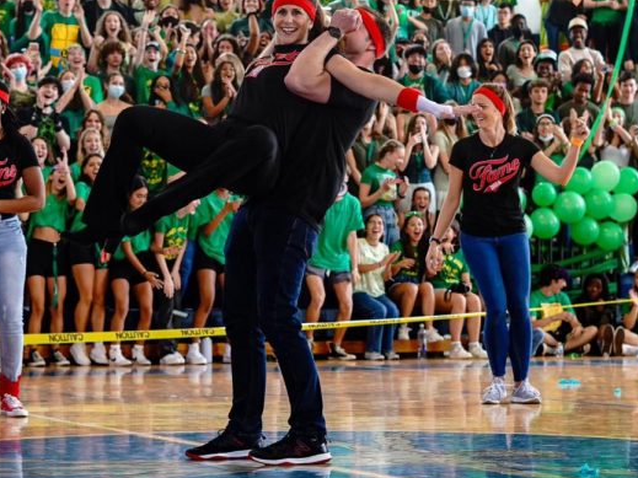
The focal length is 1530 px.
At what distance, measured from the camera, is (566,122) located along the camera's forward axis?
1747 cm

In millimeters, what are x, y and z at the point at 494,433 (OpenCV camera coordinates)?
(852, 942, 7502)

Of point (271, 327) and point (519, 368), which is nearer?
point (271, 327)

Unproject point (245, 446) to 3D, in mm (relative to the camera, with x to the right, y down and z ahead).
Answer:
(-305, 856, 6328)

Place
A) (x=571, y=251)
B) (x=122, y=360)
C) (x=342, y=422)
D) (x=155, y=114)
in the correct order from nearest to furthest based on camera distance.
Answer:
1. (x=155, y=114)
2. (x=342, y=422)
3. (x=122, y=360)
4. (x=571, y=251)

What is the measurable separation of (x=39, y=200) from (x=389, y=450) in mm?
2567

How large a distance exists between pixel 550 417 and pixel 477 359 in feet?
24.4

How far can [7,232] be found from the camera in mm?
8185

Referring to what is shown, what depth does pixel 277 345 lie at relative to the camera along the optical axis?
6.09 meters

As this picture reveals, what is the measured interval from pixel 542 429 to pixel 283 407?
75.3 inches

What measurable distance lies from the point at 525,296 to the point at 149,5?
352 inches

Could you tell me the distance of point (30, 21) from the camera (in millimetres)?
16217

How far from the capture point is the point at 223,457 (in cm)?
626

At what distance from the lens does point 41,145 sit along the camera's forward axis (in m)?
13.9

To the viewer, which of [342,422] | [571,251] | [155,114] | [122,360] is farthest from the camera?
[571,251]

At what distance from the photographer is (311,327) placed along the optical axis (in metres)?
14.3

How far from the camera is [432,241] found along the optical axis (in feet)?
31.1

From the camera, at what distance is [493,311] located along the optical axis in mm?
9358

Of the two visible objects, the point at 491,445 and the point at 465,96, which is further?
the point at 465,96

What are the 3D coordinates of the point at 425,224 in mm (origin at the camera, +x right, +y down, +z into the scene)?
(1141, -159, 16400)

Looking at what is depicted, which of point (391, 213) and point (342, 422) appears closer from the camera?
point (342, 422)

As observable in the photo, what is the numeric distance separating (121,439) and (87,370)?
6668mm

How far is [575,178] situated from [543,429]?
9410 mm
